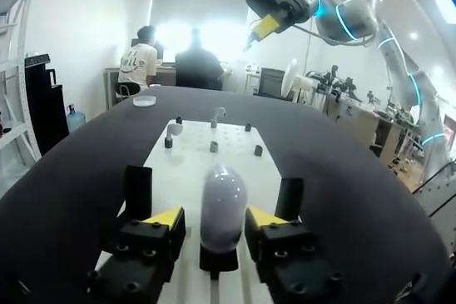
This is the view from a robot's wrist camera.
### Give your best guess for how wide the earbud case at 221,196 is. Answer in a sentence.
The width across the earbud case at 221,196 works out to 2.3 centimetres.

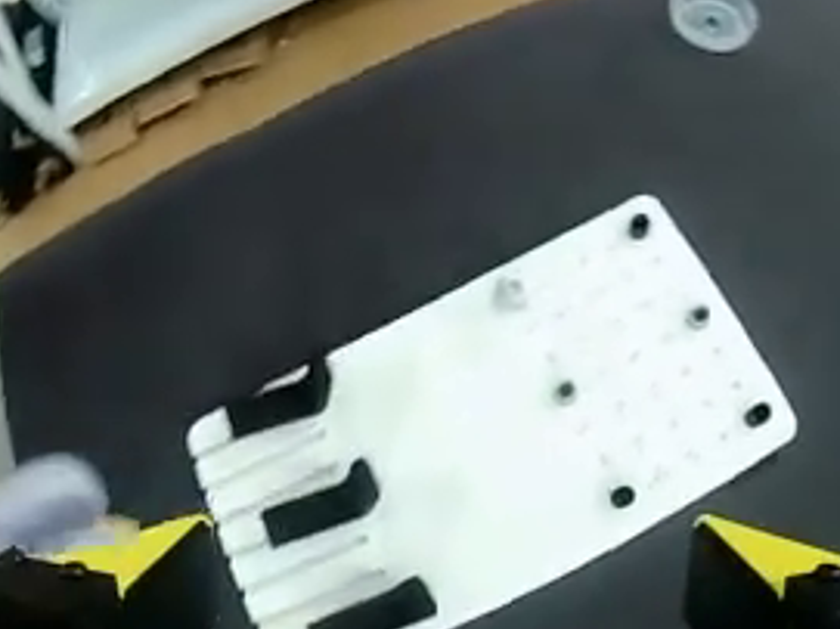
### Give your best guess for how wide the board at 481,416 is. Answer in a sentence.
The width across the board at 481,416 works out to 15.9 centimetres.

